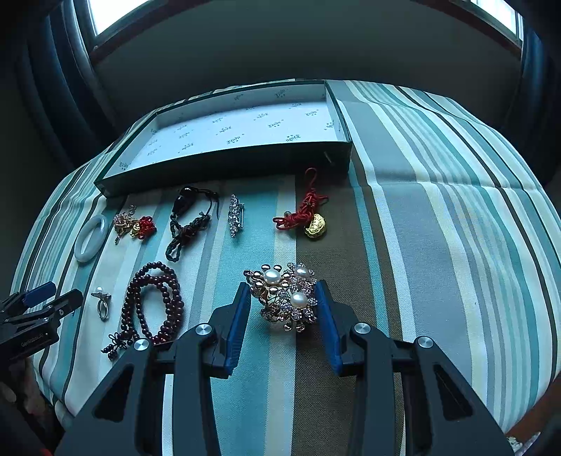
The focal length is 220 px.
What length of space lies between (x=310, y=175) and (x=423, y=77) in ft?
2.697

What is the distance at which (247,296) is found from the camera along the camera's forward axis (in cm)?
11.0

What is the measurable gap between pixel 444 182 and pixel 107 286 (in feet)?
1.176

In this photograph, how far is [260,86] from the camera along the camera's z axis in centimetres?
29.4

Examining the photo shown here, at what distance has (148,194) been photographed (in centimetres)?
21.8

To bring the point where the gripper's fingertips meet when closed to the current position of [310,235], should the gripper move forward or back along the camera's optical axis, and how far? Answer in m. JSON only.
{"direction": "forward", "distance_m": 0.027}

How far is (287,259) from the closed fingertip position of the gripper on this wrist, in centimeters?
2.9

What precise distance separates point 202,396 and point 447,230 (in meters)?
0.195

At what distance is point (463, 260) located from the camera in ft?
0.415

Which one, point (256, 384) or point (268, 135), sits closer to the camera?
point (256, 384)

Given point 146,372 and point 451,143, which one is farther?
point 451,143

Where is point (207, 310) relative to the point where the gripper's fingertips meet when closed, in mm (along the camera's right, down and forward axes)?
(-53, 15, 6)

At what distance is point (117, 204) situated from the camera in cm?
22.2

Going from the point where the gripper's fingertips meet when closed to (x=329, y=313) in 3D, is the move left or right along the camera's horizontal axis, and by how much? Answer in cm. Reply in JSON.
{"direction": "right", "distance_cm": 1.9}

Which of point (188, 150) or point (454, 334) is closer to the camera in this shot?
point (454, 334)

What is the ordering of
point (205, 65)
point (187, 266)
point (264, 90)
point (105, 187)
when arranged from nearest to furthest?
point (187, 266)
point (105, 187)
point (264, 90)
point (205, 65)

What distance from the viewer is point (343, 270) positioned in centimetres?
14.0

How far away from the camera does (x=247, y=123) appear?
278 millimetres

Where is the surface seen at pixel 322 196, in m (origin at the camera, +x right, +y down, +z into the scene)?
(0.033, -0.032, 0.174)

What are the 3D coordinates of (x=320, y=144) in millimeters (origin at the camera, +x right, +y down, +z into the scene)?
(32, -76, 169)

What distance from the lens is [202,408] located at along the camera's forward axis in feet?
0.136

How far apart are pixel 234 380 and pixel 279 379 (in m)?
0.028

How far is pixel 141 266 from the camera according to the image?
162 mm

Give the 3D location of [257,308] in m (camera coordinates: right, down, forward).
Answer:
(-0.017, 0.048, 0.133)

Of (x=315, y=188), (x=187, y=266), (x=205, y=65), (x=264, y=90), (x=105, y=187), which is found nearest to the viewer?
(x=187, y=266)

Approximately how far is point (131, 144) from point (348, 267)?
374 mm

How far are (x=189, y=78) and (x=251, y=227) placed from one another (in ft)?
2.606
